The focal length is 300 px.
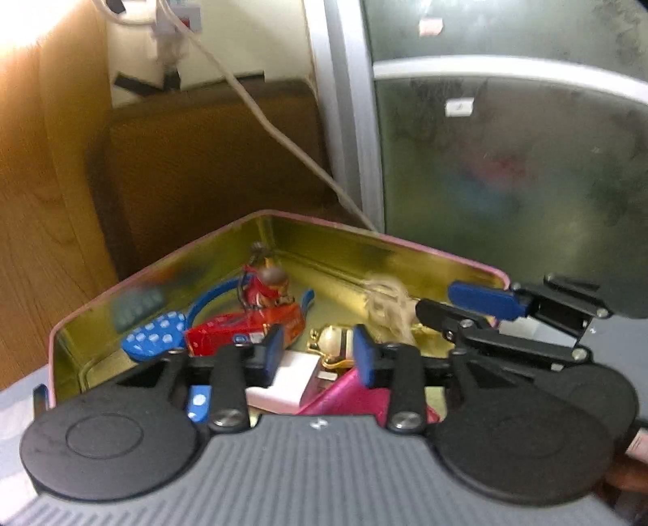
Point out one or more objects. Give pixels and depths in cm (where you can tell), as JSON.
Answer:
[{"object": "red figurine", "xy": [269, 285], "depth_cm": 24.7}, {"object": "brown cushion", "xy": [211, 161], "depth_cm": 35.5}, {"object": "white cable", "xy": [283, 137]}, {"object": "pale crumpled bag", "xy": [385, 302], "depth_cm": 25.2}, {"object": "wooden panel", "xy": [44, 182]}, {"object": "frosted glass panel", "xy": [506, 161]}]

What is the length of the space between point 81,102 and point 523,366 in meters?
0.437

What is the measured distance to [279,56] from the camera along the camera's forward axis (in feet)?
1.295

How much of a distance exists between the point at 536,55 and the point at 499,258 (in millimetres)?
281

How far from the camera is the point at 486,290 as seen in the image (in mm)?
166

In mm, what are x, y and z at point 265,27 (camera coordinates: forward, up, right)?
(361, 363, -78)

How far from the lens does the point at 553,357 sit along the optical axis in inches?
3.72

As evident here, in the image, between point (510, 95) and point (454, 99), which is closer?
point (510, 95)

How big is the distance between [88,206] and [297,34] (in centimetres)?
41.0

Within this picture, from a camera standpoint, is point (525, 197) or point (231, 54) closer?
point (525, 197)

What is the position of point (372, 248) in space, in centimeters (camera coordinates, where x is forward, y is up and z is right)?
(28.9, 1.2, 5.5)

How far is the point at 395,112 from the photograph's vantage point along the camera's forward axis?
0.393m

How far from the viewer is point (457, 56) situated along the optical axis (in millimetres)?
282

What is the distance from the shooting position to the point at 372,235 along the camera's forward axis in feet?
0.933

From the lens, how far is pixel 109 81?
244 millimetres

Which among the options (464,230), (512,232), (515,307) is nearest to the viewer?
(515,307)

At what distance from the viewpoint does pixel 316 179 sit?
1.586 feet

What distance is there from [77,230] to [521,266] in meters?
0.579
